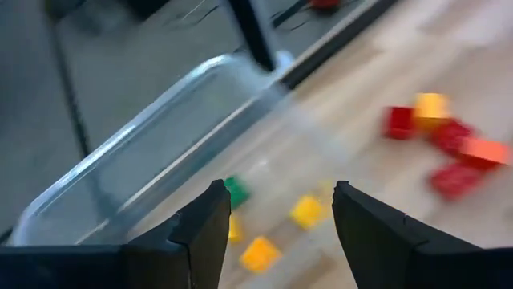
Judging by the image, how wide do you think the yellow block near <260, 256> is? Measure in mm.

The yellow block near <260, 256> is roughly 36 millimeters across.

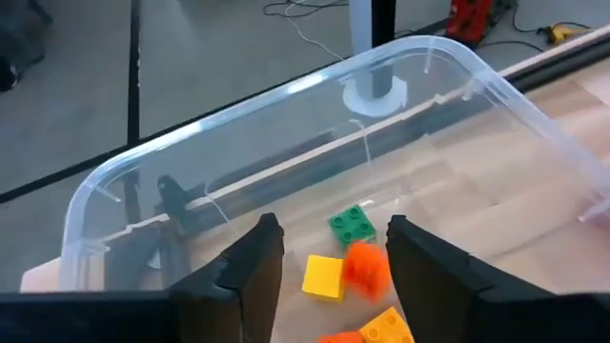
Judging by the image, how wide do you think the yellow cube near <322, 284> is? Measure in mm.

The yellow cube near <322, 284> is roughly 30 millimeters across.

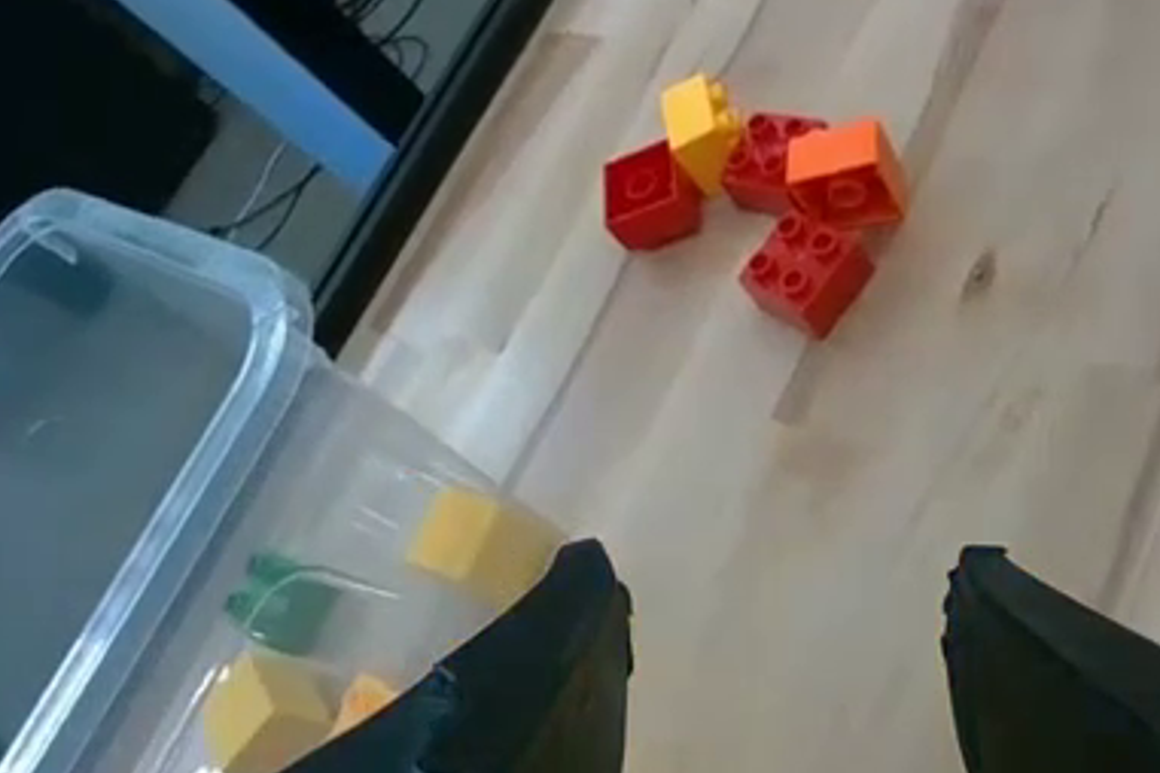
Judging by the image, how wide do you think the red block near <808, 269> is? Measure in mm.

The red block near <808, 269> is roughly 35 millimeters across.

